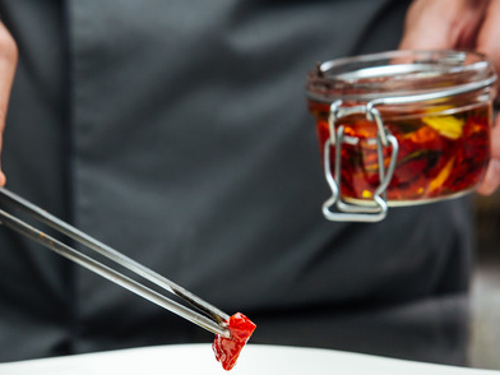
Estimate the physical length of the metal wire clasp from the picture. approximately 2.0 inches
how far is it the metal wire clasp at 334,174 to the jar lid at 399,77 approximately 2.1 inches
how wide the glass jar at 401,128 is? approximately 3.1 inches
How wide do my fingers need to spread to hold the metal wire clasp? approximately 1.2 inches
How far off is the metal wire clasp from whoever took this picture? approximately 26.1 inches
